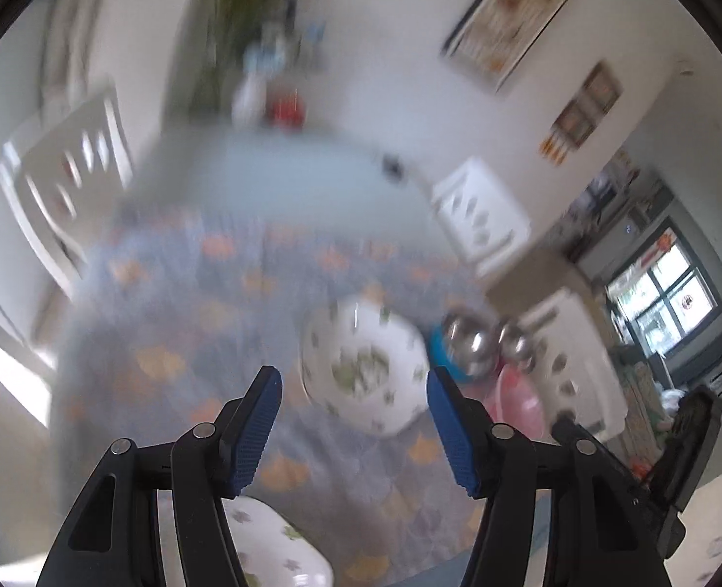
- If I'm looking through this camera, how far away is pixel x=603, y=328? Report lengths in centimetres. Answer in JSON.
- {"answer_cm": 245.3}
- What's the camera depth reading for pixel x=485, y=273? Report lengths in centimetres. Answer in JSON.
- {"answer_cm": 76.9}
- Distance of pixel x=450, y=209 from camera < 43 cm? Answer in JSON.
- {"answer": false}
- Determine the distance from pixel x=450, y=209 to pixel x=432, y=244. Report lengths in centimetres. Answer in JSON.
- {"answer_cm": 28.7}
